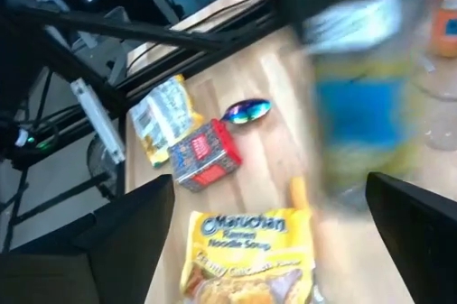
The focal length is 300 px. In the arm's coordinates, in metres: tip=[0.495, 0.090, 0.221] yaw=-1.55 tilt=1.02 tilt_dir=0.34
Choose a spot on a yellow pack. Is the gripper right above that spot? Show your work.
Yellow pack: at (247, 267)
Where the gripper would land: (370, 276)
Offset right in the picture ≈ -0.107 m
Offset up in the picture ≈ 0.009 m
Picture right, in the arm's axes = (cos(yaw), sin(yaw)) = (cos(-1.55), sin(-1.55)) = (0.021, -1.000)
Picture up, in the arm's axes = (-sin(yaw), cos(yaw)) = (1.000, 0.021)
Move = offset right × picture right + offset up × picture up = -0.107 × (0.021, -1.000) + 0.009 × (1.000, 0.021) = (0.007, 0.107) m
Target = tip + move = (0.495, 0.090) + (0.007, 0.107) = (0.502, 0.197) m
Distance to move = √(0.007² + 0.107²) = 0.107 m
Lined up (within 0.02 m)? 0.107 ≥ 0.02, so no
